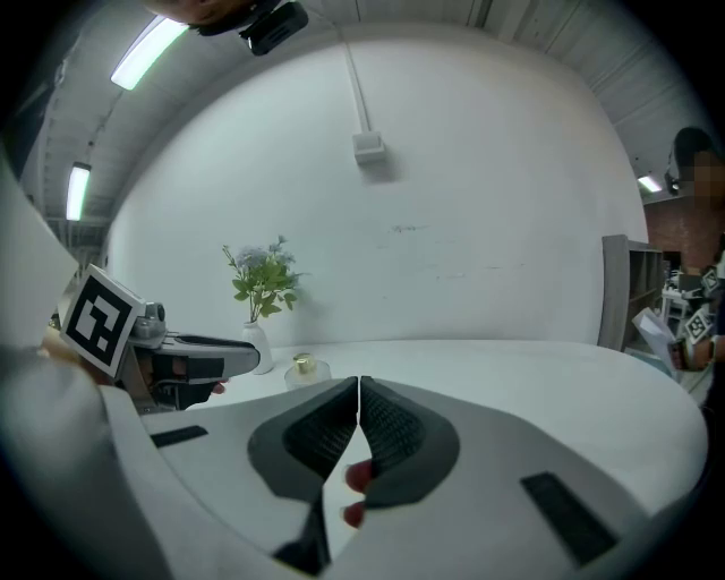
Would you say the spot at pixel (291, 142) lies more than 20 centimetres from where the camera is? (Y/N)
Y
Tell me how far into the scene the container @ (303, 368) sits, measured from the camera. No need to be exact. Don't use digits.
twenty centimetres
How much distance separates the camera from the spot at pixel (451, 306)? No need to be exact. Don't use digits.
forty-four centimetres
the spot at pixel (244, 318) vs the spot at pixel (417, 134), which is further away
the spot at pixel (244, 318)
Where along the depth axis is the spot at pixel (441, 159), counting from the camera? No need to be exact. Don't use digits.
forty centimetres
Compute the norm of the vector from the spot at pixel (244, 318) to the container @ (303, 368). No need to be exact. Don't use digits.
forty-nine centimetres
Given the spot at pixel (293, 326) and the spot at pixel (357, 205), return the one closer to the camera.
the spot at pixel (357, 205)
